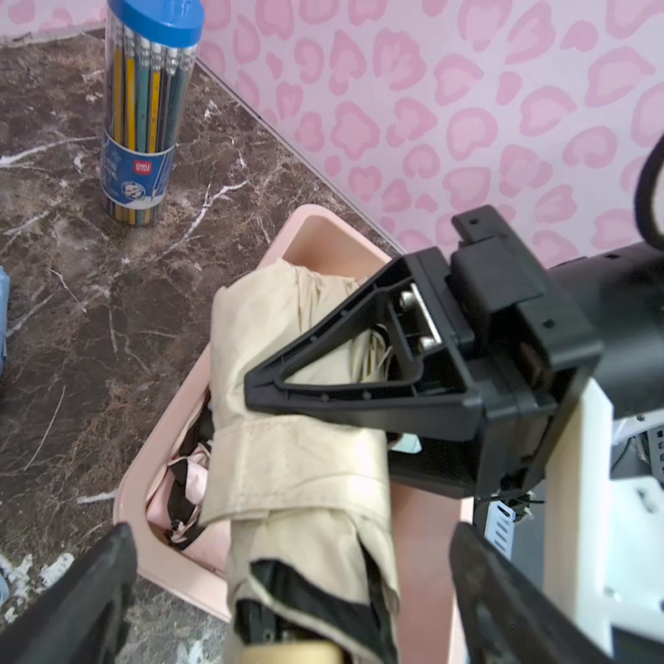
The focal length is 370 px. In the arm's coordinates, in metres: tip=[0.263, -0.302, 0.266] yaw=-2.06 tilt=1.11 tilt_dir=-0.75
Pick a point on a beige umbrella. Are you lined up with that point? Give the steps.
Beige umbrella: pixel (291, 459)
Where the gripper would land if it went straight down: (271, 546)
Gap right in the picture ≈ 0.006 m
Gap up in the picture ≈ 0.023 m
Picture right, in the arm's axes = (cos(yaw), sin(yaw)) = (cos(-2.06), sin(-2.06)) = (-0.470, -0.883)
Picture up, in the arm's axes = (-sin(yaw), cos(yaw)) = (0.883, -0.470)
Move = gap right × picture right + gap up × picture up = 0.006 × (-0.470, -0.883) + 0.023 × (0.883, -0.470) = (0.017, -0.016) m
Target = tip + move = (0.263, -0.302) + (0.017, -0.016) = (0.280, -0.318) m
Distance to move = √(0.017² + (-0.016)²) = 0.023 m
Lined up (within 0.02 m)? 0.023 ≥ 0.02, so no
